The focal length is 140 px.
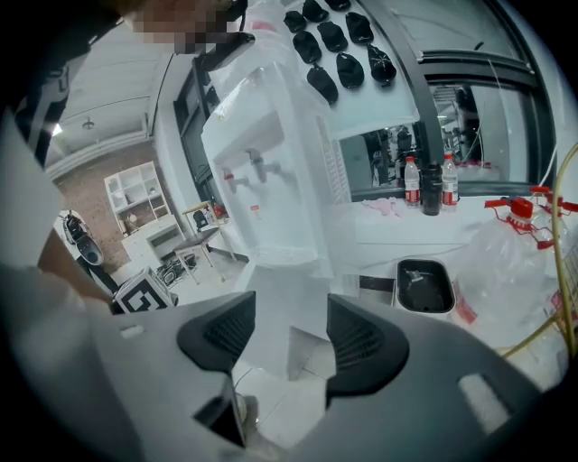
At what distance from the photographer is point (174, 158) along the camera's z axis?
153.1 centimetres

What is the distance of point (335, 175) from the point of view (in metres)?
0.32

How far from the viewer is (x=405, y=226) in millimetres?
438

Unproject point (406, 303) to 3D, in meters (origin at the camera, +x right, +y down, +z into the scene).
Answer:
(0.393, 0.267, 0.355)

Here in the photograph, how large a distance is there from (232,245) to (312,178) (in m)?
1.29

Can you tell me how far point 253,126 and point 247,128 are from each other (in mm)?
14

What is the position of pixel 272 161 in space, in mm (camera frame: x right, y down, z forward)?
(-43, -134, 265)

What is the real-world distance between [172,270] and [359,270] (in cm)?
197.4

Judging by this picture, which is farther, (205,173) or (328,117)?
(205,173)

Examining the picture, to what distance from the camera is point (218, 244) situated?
154.4 centimetres

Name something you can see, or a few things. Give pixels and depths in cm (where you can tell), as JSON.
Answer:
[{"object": "dispenser", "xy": [272, 172], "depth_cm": 28.0}, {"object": "black-lidded bin", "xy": [424, 284]}]

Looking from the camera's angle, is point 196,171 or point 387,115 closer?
point 387,115

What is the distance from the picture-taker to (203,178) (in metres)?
1.66

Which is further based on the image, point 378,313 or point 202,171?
point 202,171

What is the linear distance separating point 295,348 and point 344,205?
604 mm

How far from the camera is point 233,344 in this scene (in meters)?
0.07

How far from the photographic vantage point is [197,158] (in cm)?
154.8

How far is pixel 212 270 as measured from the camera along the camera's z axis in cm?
132.0
